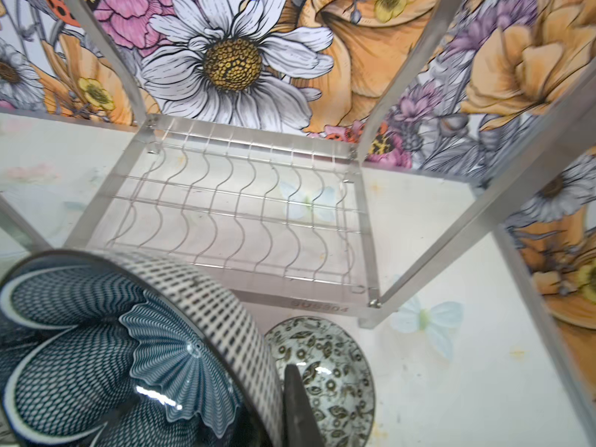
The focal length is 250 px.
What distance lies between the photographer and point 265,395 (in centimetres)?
6.2

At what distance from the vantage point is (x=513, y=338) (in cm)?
36.7

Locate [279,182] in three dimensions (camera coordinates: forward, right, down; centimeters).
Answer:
(46.7, -3.8, -6.9)

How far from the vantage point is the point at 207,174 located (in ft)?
1.465

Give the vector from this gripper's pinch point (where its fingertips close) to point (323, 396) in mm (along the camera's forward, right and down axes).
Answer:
(165, 36, 114)

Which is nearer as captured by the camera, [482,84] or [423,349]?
[423,349]

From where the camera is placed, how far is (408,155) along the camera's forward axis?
57.0 cm

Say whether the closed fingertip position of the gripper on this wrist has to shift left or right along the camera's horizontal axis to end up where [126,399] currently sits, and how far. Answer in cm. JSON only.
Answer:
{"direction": "left", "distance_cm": 7.3}

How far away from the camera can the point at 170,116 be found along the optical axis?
17.59 inches

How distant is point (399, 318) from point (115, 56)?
0.505 meters

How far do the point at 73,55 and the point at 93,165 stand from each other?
190mm

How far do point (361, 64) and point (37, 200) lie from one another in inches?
22.11

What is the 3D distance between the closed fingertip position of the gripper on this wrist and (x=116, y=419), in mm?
82

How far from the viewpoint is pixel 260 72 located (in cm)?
44.5

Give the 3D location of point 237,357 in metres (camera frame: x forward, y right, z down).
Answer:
(0.060, -0.015, 0.031)

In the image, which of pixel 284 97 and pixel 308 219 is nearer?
pixel 308 219

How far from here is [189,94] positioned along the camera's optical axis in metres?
0.473

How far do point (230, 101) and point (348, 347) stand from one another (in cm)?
44.8

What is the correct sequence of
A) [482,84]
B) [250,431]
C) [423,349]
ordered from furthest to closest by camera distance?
[482,84]
[423,349]
[250,431]

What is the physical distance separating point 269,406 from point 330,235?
358mm

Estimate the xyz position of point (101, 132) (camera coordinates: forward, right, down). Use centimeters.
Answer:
(47.0, -39.1, -16.9)

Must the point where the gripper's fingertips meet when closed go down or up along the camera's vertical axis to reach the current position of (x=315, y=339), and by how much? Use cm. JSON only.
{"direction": "down", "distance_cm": 6.2}

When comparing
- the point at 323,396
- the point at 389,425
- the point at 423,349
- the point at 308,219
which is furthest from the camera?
the point at 308,219

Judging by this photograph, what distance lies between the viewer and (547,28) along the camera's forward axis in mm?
407

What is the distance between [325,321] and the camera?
249 mm

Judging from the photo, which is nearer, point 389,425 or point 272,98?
point 389,425

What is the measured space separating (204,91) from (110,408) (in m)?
0.488
